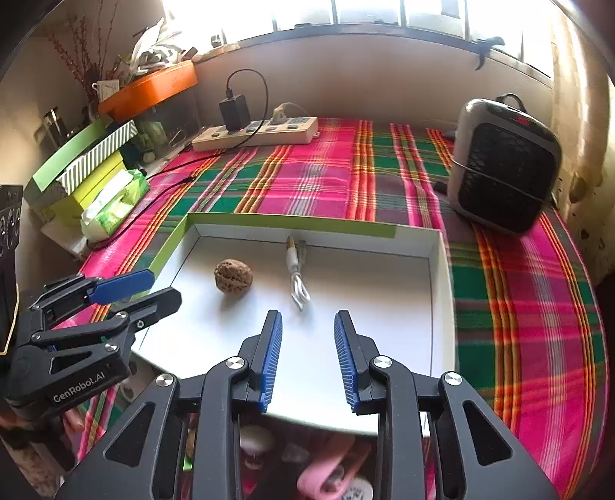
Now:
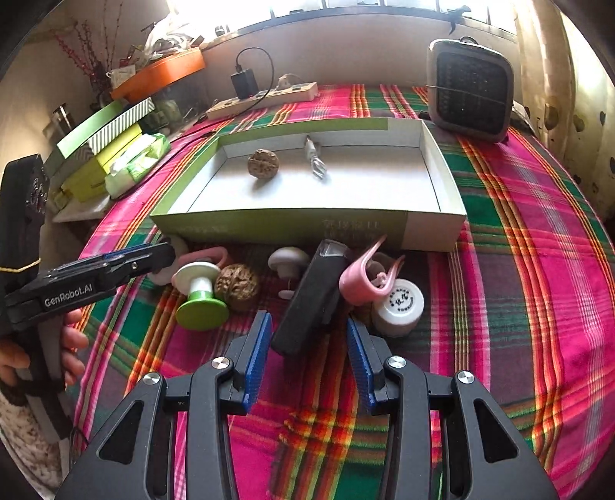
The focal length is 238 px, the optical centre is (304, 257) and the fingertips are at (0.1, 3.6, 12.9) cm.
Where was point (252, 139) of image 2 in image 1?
[227, 224]
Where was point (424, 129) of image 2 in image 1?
[439, 243]
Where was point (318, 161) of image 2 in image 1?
[300, 285]
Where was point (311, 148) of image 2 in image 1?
[293, 260]
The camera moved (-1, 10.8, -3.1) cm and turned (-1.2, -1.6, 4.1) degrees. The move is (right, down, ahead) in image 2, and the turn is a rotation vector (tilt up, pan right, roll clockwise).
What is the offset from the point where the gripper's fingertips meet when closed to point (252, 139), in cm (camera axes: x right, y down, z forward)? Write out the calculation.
Same point in image 1: (227, 224)
Lens distortion: too large to triangulate
Depth ≈ 25.3 cm
Right of the camera ≈ -6.2 cm
Down from the camera ≈ -13.9 cm
Offset = (right, down, depth) − fingertips = (-6.2, -13.9, 25.3) − (0.1, 3.6, 12.9) = (-6.3, -17.5, 12.4) cm
Between the fingers? no
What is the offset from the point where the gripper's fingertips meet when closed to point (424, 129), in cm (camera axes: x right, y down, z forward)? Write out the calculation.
Same point in image 1: (439, 243)
Lens distortion: too large to triangulate
Depth ≈ 18.6 cm
Right of the camera ≈ 11.7 cm
Down from the camera ≈ -12.5 cm
Offset = (right, down, depth) − fingertips = (11.7, -12.5, 18.6) − (0.1, 3.6, 12.9) = (11.6, -16.1, 5.7) cm
Between the fingers? no
